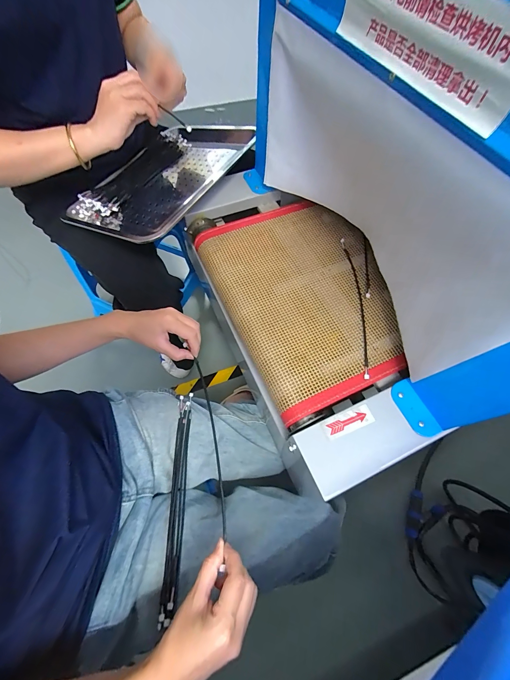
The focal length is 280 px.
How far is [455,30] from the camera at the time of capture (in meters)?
0.213

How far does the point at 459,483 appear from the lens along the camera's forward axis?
0.777m

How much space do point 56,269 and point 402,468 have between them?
4.812 ft

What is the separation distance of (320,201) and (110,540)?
604 mm

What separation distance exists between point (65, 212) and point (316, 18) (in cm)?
55.0

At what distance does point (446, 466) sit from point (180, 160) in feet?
3.589

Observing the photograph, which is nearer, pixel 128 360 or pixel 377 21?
pixel 377 21

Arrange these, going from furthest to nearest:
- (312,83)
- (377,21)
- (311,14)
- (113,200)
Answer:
1. (113,200)
2. (312,83)
3. (311,14)
4. (377,21)

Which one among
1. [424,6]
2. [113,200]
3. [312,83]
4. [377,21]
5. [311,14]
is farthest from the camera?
[113,200]

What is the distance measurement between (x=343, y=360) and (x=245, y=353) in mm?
163

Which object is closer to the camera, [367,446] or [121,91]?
[367,446]

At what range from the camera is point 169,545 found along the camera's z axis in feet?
1.252

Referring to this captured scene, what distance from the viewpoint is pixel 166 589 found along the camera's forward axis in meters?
0.354

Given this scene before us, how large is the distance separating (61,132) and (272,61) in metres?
0.358

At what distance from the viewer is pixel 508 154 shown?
20.4cm

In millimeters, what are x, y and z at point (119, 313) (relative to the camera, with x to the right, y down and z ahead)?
(-197, -38, 409)

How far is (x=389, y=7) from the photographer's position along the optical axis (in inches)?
9.78

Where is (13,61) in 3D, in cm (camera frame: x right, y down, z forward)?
(-40.1, -46.2, 46.8)

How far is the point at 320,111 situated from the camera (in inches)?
15.43

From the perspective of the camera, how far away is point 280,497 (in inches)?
18.75

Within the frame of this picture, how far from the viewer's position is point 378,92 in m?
0.287

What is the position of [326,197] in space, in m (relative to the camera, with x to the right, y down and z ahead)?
(0.123, -0.246, 0.487)

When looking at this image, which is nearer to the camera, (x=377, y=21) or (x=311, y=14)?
(x=377, y=21)
